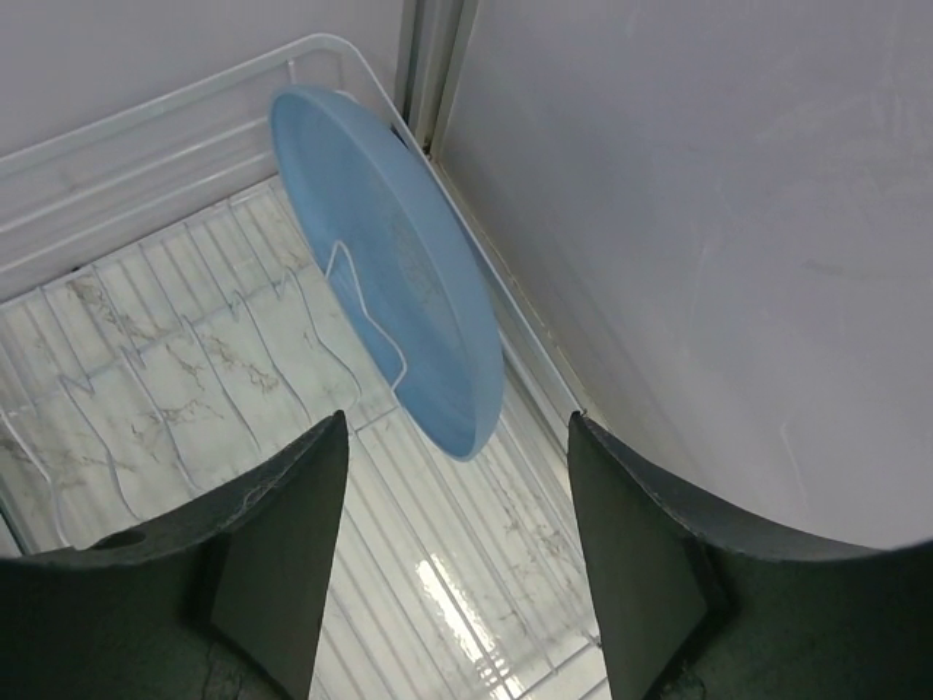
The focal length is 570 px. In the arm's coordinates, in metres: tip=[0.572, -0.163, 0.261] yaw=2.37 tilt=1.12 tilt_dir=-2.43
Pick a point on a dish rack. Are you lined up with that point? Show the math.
Dish rack: at (166, 363)
Spot straight below the gripper: (398, 470)
Error right in the picture ≈ -0.150 m
Error up in the picture ≈ 0.067 m
Picture right, in the arm's axes = (cos(yaw), sin(yaw)) = (cos(2.37), sin(2.37)) = (-0.717, 0.697)
Picture up, in the arm's axes = (-sin(yaw), cos(yaw)) = (-0.697, -0.717)
Move = error right · picture right + error up · picture up = -0.150 · (-0.717, 0.697) + 0.067 · (-0.697, -0.717) = (0.061, -0.153) m
New position = tip + move = (0.572, -0.163) + (0.061, -0.153) = (0.633, -0.316) m
Distance to move = √(0.061² + (-0.153)²) = 0.165 m
Lined up (within 0.02 m)? 0.165 ≥ 0.02, so no
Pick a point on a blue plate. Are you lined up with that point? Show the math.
Blue plate: at (384, 232)
Spot straight below the gripper: (398, 470)
Error right in the picture ≈ -0.018 m
Error up in the picture ≈ 0.111 m
Picture right, in the arm's axes = (cos(yaw), sin(yaw)) = (cos(2.37), sin(2.37)) = (-0.717, 0.697)
Picture up, in the arm's axes = (-sin(yaw), cos(yaw)) = (-0.697, -0.717)
Move = error right · picture right + error up · picture up = -0.018 · (-0.717, 0.697) + 0.111 · (-0.697, -0.717) = (-0.064, -0.092) m
New position = tip + move = (0.572, -0.163) + (-0.064, -0.092) = (0.508, -0.255) m
Distance to move = √((-0.064)² + (-0.092)²) = 0.112 m
Lined up (within 0.02 m)? 0.112 ≥ 0.02, so no
